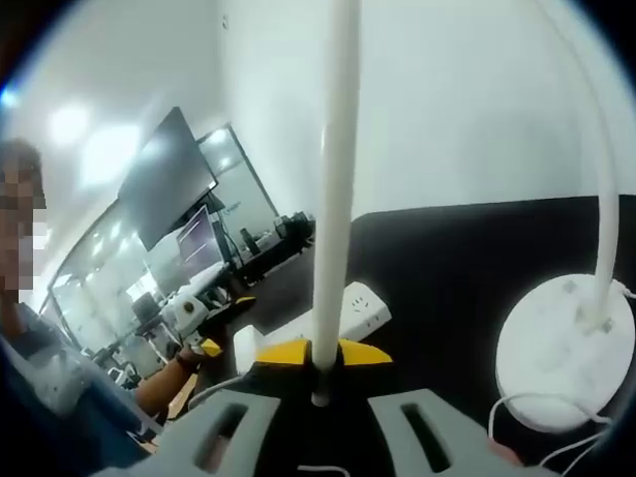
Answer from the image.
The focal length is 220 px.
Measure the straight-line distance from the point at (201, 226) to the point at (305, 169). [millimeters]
676 mm
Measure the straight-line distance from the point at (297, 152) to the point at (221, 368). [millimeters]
1127 mm
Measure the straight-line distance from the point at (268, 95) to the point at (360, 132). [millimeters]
767 mm
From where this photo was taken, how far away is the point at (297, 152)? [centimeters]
117.8 cm
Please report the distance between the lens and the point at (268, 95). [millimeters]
1048 mm
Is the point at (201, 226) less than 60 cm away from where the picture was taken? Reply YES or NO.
NO
